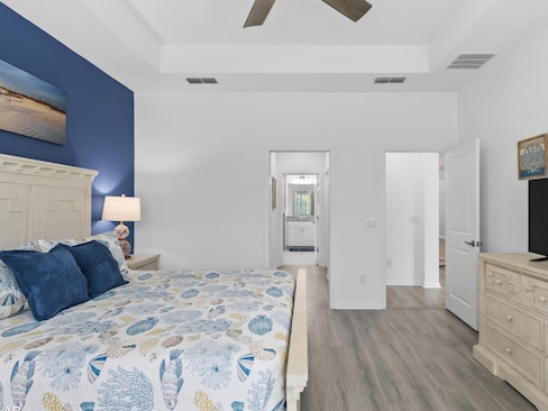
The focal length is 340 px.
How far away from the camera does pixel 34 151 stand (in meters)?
2.74

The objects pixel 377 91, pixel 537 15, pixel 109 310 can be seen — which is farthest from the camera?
pixel 377 91

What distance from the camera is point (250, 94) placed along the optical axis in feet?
14.1

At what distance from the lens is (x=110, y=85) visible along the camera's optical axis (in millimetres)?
3841

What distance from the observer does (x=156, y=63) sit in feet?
11.8

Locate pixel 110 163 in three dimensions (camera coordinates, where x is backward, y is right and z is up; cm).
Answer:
(-385, -181, 48)

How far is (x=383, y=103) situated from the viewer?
4.20 m

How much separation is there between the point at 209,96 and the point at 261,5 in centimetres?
229

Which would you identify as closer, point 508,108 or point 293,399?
point 293,399

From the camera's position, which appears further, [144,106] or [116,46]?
[144,106]

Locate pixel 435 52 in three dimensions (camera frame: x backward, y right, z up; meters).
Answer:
(-3.33, 1.65, 1.57)

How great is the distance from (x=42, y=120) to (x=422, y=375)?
3.59 m

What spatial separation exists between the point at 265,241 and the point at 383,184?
5.47 feet

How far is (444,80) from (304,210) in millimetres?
5506

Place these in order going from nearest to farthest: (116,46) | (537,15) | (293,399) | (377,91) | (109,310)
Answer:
(293,399), (109,310), (537,15), (116,46), (377,91)

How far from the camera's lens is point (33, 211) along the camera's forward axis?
2.62 meters

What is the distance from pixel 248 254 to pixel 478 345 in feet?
8.68

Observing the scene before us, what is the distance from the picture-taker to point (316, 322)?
3.76 meters

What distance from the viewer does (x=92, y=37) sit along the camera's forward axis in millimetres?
2950

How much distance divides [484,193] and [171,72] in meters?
3.62

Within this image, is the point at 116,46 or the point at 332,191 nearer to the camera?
the point at 116,46

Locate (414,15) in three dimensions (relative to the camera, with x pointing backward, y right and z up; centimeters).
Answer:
(-294, 128, 172)

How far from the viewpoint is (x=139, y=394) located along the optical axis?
1.37 metres
